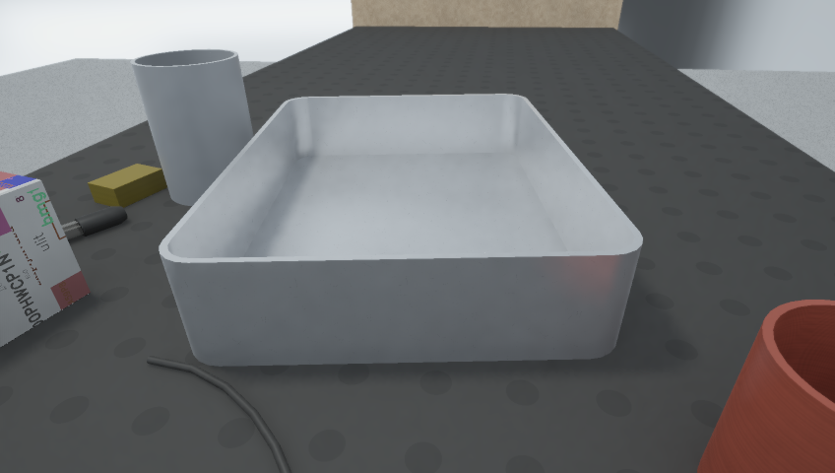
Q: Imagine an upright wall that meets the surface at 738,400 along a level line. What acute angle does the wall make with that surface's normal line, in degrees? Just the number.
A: 90
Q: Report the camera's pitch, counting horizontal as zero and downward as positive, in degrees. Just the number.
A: 30
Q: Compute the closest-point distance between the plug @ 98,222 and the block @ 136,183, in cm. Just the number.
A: 2.0
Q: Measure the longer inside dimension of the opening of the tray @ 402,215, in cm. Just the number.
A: 29.2
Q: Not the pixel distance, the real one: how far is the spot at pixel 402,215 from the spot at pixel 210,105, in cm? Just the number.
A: 17.3
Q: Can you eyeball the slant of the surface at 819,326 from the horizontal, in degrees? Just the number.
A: 90
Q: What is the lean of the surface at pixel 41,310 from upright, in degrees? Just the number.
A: 0
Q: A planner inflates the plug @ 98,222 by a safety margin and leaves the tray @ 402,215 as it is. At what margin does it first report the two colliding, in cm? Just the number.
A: 10.7
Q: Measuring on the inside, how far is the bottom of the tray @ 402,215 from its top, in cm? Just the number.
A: 6.0
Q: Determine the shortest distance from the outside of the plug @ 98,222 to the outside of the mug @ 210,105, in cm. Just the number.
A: 4.2
